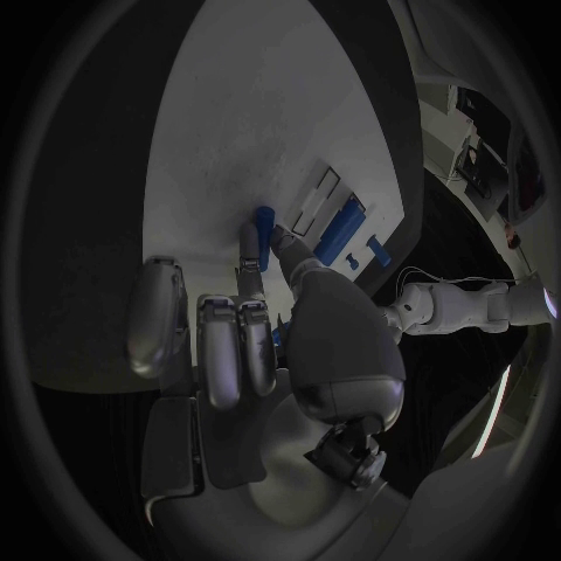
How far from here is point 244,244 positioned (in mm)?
115

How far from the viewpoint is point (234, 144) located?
8.1 cm

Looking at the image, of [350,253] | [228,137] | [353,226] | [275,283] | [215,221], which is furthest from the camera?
[350,253]

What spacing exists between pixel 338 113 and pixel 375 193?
116 mm

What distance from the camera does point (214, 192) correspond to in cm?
9.5

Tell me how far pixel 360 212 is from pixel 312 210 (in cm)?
4.9

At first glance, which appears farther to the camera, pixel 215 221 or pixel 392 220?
pixel 392 220

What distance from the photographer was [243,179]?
99 millimetres

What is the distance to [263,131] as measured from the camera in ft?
0.272

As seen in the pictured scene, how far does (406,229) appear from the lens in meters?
0.326

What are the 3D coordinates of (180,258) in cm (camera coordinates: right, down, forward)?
(-7.8, -1.4, 11.3)

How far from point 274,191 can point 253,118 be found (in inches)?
1.89

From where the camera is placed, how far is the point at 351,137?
0.353 feet

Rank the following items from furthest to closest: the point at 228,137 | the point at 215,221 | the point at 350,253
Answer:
the point at 350,253 > the point at 215,221 > the point at 228,137

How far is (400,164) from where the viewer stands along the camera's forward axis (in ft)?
0.512

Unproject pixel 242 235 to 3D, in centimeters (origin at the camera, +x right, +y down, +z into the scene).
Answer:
(-2.7, -2.8, 11.8)

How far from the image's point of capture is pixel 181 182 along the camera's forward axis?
80 mm

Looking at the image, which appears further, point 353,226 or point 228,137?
point 353,226

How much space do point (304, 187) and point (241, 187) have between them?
5.5 cm

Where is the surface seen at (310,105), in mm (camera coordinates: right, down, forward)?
(23, -95, 81)

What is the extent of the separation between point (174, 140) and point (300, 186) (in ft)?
0.321

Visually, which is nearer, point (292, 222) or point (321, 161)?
point (321, 161)

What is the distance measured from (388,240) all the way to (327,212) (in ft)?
0.878
